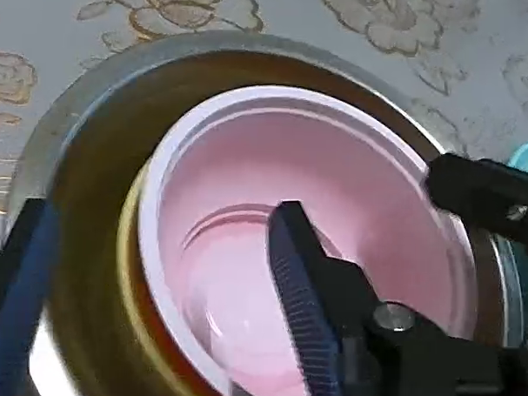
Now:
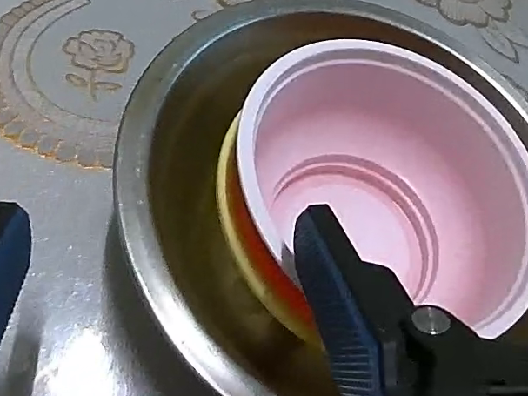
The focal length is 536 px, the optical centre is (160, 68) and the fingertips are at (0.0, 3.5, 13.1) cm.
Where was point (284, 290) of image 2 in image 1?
[177, 360]
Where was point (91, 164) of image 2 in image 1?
out of view
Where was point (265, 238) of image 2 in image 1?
[159, 306]
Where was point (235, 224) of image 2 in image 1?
[133, 285]
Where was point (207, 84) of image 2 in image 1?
[116, 124]
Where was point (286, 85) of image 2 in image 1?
[204, 134]
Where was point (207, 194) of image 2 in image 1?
[106, 249]
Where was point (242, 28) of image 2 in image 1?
[162, 65]
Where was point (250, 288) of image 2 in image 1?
[145, 355]
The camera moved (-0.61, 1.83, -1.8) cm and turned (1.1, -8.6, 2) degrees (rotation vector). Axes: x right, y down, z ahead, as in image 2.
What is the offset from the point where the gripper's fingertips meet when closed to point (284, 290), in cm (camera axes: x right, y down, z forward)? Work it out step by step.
Same point in image 1: (177, 360)
Lens distortion: too large to triangulate
Depth ~ 12.3 cm
Right of the camera ~ 3.1 cm
Down from the camera ~ 5.5 cm
From the fingertips = (right, down, depth) - fingertips = (3.1, 5.5, 12.3) - (0.0, 3.5, 13.1) = (3.1, 2.0, -0.8) cm
Between the fingers? maybe
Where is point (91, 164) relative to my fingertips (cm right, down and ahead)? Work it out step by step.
Same point in image 1: out of view, so can't triangulate
Depth ~ 20.7 cm
Right of the camera = (x - centre x) * depth / focal length = (91 - 160) * 20.7 / 536 = -2.7 cm
Down from the camera = (y - centre y) * depth / focal length = (164 - 68) * 20.7 / 536 = 3.7 cm
From the fingertips = (right, down, depth) - fingertips = (-2.7, 3.7, 20.7) - (0.0, 3.5, 13.1) = (-2.7, 0.2, 7.6) cm
Between the fingers? no
